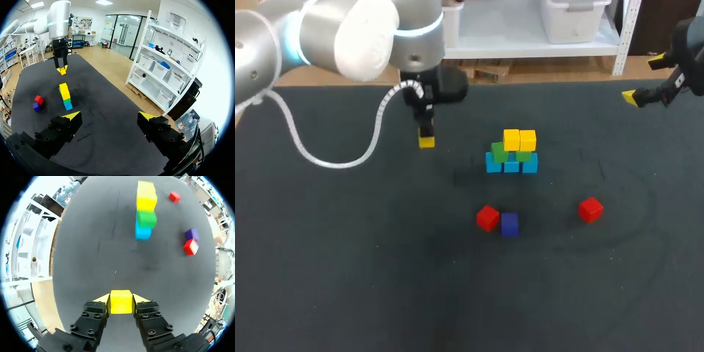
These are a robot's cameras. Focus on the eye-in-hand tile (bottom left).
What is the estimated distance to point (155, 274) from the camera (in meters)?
0.167

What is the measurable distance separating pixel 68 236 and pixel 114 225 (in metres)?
0.146

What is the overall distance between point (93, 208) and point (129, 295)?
0.252 metres

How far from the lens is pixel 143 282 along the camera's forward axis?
0.557ft

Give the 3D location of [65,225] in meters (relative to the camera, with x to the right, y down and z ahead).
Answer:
(-0.190, -0.141, 0.189)

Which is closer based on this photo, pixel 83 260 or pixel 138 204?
pixel 138 204

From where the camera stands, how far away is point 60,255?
0.622ft

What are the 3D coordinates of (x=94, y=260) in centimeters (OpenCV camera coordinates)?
(-6.5, -1.2, 17.9)

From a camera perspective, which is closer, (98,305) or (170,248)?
(98,305)

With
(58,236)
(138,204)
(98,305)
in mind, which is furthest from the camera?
(58,236)

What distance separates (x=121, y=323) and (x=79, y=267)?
0.633ft

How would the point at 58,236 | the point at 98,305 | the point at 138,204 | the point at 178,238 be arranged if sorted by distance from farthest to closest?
the point at 58,236, the point at 178,238, the point at 138,204, the point at 98,305

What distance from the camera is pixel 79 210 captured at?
0.185 m

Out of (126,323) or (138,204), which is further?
(126,323)

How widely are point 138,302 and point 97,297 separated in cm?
13.2

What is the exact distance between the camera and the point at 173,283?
16.2 centimetres

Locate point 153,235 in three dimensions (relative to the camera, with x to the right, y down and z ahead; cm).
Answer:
(7.9, -7.2, 16.6)

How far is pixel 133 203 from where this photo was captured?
169mm

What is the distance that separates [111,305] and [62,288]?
0.202m

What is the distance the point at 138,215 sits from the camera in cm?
12.3

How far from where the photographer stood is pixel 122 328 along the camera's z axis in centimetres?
17.3

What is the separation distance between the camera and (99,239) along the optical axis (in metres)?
0.178

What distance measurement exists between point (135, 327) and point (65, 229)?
381 millimetres
